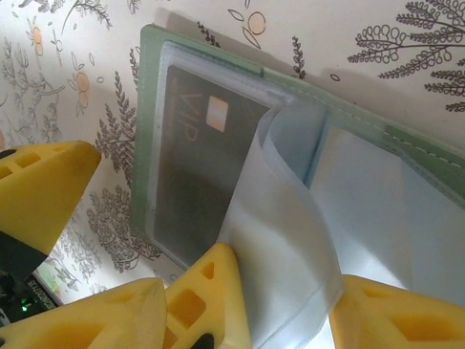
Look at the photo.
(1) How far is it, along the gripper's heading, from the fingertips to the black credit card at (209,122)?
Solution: Around 5.6 cm
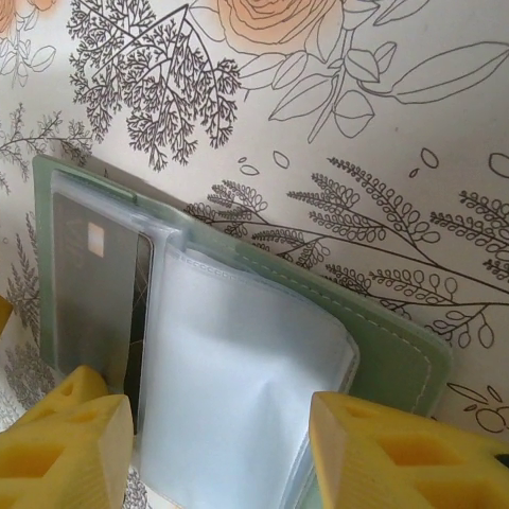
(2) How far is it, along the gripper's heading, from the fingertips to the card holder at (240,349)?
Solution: Around 2.1 cm
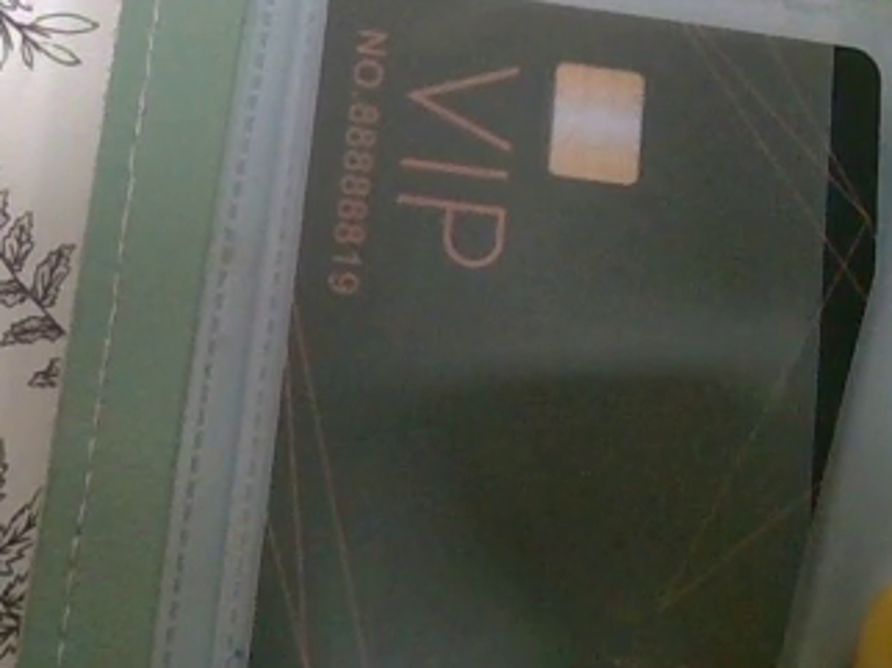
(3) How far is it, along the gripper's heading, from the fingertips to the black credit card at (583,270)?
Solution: Around 1.8 cm
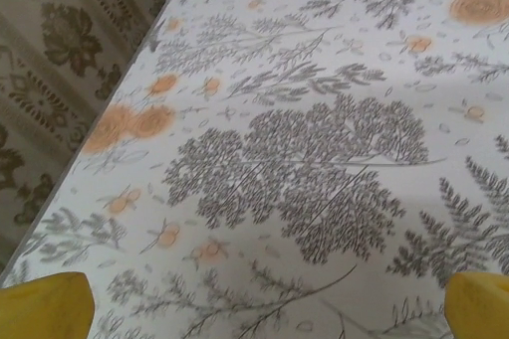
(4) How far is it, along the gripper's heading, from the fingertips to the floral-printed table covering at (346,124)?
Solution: Around 14.3 cm
